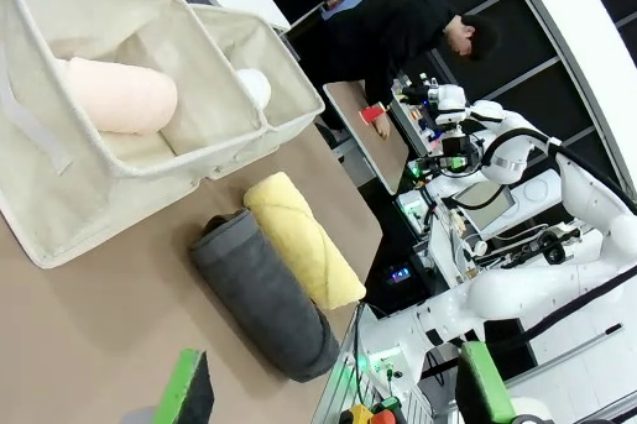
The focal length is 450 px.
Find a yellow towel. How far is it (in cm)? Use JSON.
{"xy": [299, 239], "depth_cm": 62.4}
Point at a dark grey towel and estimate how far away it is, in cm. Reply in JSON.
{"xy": [236, 260], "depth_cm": 46.7}
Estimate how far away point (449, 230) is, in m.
2.560
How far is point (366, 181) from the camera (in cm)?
267.8
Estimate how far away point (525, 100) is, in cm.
415.7
